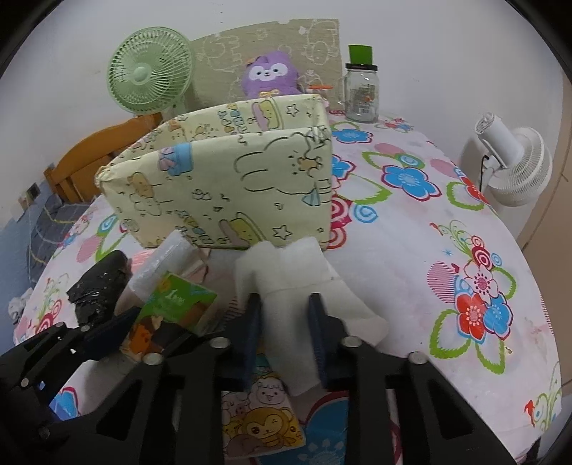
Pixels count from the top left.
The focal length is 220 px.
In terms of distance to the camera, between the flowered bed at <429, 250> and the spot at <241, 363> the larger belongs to the flowered bed at <429, 250>.
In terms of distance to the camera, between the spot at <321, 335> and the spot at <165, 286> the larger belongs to the spot at <165, 286>.
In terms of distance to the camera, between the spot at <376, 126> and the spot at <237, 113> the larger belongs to the spot at <376, 126>.
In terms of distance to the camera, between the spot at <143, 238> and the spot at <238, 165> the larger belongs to the spot at <143, 238>.
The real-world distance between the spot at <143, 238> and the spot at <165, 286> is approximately 3.5 inches.
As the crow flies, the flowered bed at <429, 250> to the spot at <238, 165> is 6.5 inches.
